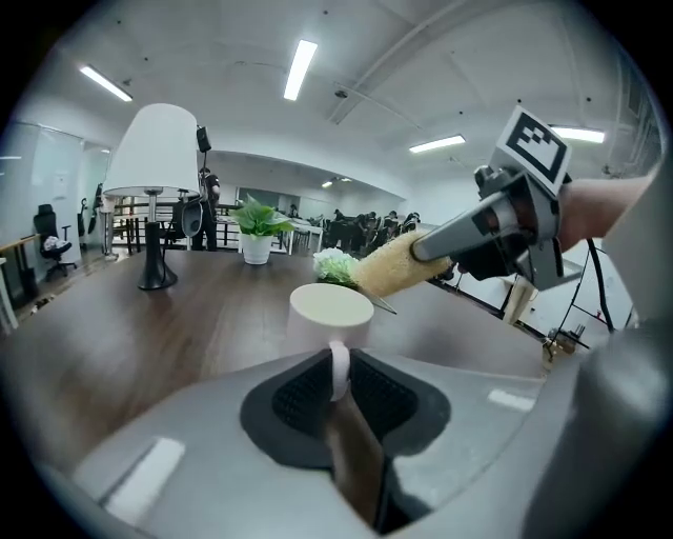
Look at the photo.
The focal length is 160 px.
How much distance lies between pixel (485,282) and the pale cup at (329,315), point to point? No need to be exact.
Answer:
4.11 metres
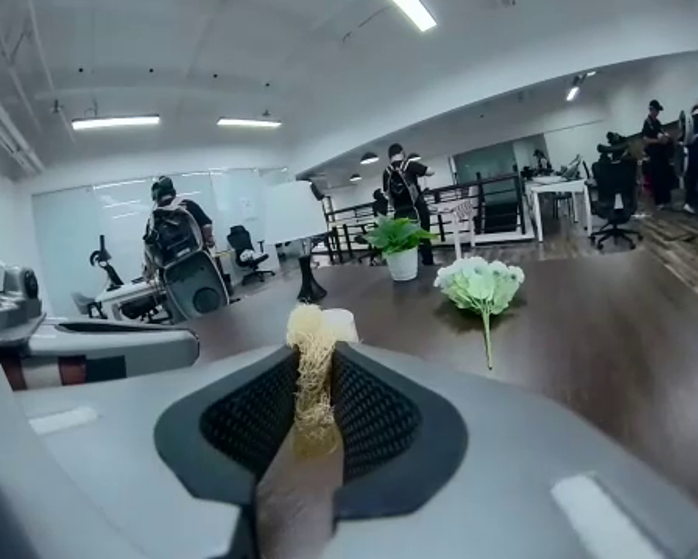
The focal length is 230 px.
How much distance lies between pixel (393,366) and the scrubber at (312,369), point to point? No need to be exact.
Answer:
0.04 metres
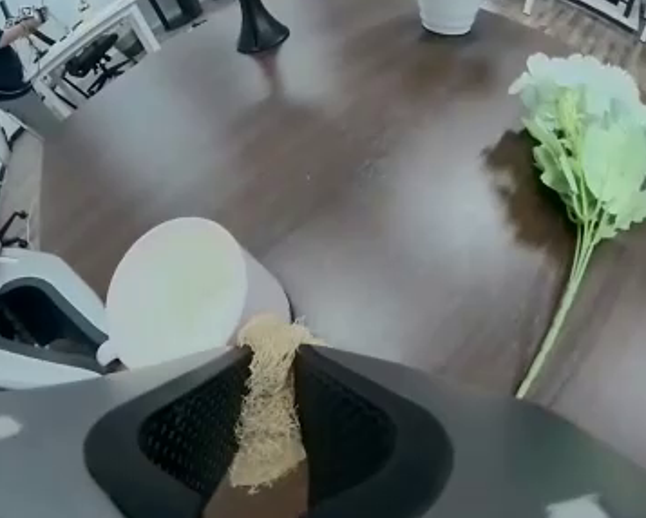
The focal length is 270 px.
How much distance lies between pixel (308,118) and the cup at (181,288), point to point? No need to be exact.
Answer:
0.24 metres
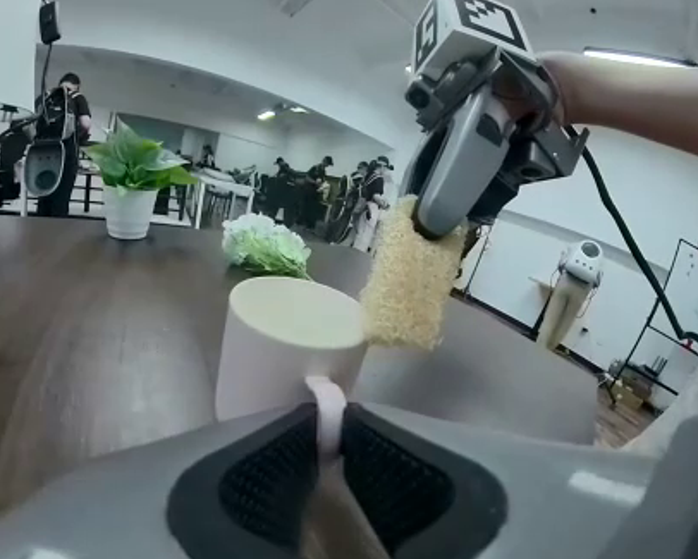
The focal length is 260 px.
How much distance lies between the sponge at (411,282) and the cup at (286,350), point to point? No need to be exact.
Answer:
0.08 metres
